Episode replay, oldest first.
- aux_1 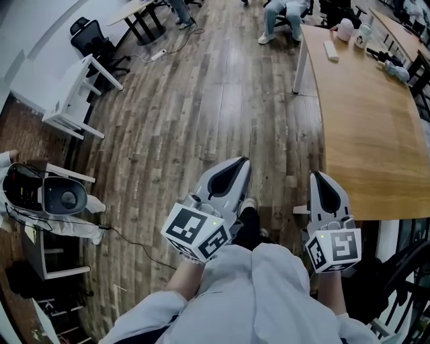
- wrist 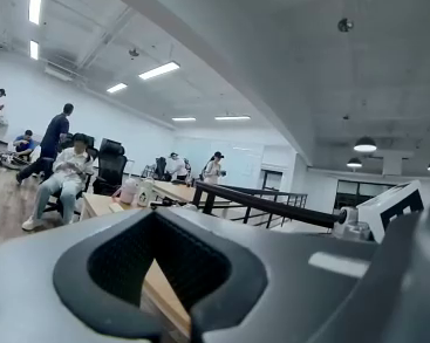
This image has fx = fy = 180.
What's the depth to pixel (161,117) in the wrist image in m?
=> ~5.65 m
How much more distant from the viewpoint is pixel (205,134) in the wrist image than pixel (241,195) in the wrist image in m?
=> ~4.75 m
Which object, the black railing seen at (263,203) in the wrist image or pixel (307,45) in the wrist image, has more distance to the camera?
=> pixel (307,45) in the wrist image
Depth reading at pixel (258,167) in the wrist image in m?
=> ~6.05 m
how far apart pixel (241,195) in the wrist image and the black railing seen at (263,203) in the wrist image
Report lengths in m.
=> ~0.18 m
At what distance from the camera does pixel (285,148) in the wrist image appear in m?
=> ~5.93 m
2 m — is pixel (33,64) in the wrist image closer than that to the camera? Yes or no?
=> no
